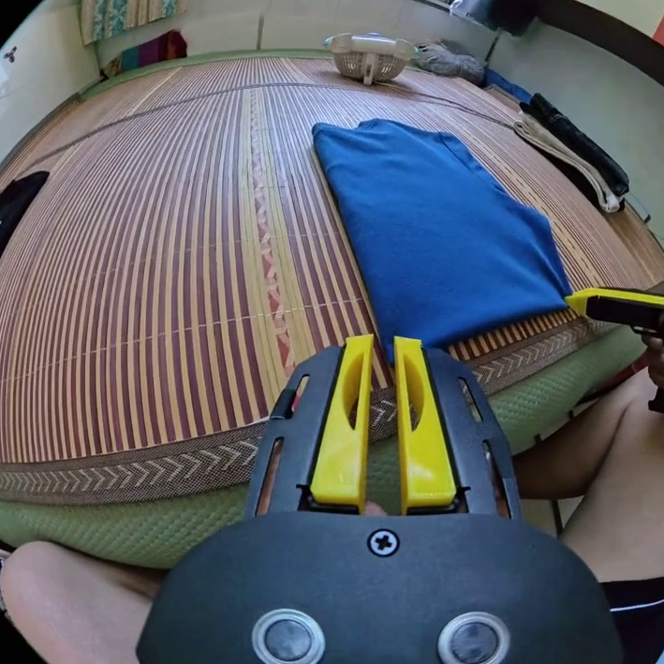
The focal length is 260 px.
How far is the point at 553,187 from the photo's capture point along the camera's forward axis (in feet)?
1.782

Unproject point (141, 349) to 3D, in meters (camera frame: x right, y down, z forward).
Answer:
(-0.199, 0.016, 0.238)

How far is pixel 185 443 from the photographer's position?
0.210m

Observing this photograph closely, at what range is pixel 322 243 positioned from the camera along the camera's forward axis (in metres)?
0.324

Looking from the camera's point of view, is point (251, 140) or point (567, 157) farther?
point (567, 157)

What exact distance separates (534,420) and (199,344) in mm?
438

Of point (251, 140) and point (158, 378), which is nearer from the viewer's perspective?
point (158, 378)

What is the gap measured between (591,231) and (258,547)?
0.908 m

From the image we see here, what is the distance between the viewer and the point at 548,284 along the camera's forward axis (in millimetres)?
313

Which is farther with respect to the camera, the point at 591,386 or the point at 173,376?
the point at 591,386

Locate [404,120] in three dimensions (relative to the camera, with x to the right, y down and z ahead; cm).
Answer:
(16.9, -57.7, 56.3)

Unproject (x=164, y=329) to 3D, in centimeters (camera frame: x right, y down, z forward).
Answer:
(-17.7, -0.4, 25.0)

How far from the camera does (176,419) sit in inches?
8.56

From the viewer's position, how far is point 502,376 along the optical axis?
0.272 metres

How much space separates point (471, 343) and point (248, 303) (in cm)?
26.2

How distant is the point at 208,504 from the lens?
201 millimetres

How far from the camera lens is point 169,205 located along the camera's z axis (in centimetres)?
32.5

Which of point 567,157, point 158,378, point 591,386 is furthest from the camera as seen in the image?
point 567,157

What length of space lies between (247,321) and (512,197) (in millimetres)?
603

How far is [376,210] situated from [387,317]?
0.512 feet

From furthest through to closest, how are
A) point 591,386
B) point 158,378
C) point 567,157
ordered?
point 567,157 > point 591,386 > point 158,378

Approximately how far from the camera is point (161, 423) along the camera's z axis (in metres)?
0.213

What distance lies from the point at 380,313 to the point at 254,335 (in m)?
0.132
